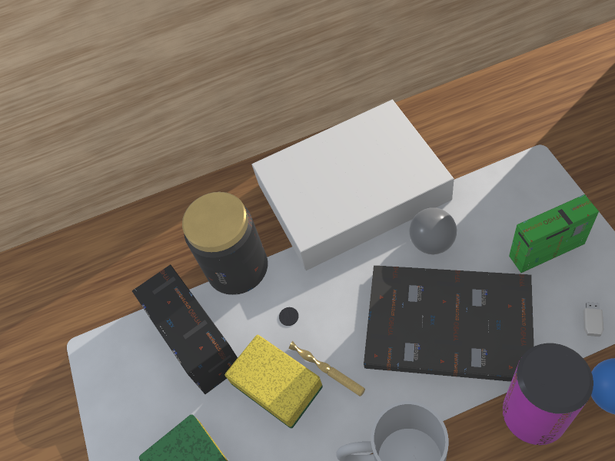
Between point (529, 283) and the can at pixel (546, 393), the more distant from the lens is point (529, 283).
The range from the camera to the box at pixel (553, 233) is 72.2 cm.
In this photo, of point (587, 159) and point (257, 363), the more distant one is point (587, 159).
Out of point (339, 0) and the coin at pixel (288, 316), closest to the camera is the coin at pixel (288, 316).
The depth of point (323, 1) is 95.0 cm.
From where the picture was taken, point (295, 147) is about 86.5 cm away.
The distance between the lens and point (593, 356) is 71.7 cm.
